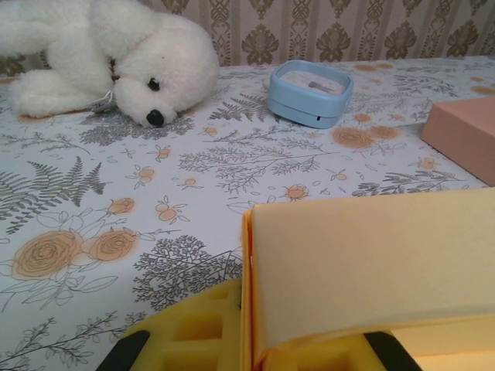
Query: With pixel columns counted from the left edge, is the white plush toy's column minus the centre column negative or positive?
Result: negative
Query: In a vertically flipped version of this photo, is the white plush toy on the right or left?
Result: left
